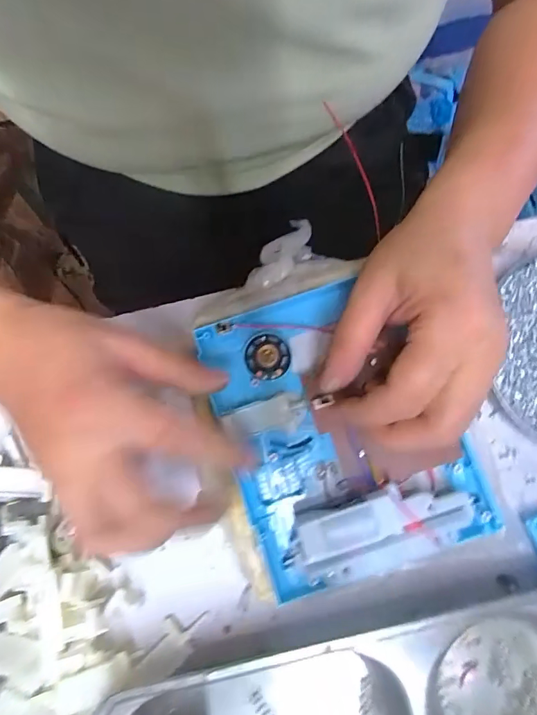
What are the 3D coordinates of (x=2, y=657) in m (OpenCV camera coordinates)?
(-0.147, 0.166, 0.234)

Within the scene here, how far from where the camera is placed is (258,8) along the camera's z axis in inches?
7.19

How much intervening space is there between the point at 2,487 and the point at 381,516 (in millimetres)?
232

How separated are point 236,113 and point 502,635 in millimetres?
338

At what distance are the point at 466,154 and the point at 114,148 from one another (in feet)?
0.63

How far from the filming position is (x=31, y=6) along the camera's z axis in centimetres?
15.9

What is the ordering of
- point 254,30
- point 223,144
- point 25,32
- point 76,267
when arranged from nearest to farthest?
1. point 25,32
2. point 254,30
3. point 223,144
4. point 76,267

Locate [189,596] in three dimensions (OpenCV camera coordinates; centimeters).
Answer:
(-5.1, 15.5, 27.4)

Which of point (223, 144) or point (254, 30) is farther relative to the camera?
point (223, 144)

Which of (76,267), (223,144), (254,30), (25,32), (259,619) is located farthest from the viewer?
(76,267)

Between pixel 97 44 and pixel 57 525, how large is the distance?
256 mm

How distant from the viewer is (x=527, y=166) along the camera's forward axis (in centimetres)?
24.3

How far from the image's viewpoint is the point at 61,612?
0.780 feet

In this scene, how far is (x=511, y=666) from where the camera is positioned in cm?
25.3

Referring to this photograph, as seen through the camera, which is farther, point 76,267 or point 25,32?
point 76,267

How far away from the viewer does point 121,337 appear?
20.8 centimetres

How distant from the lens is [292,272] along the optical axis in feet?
0.92

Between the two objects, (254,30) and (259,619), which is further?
(259,619)

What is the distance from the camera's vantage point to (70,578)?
247 millimetres

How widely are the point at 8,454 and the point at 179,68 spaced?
252mm

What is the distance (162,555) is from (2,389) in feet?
0.48

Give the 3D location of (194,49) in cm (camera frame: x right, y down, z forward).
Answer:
(-3.3, -13.7, 18.8)

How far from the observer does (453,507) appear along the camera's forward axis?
0.22m
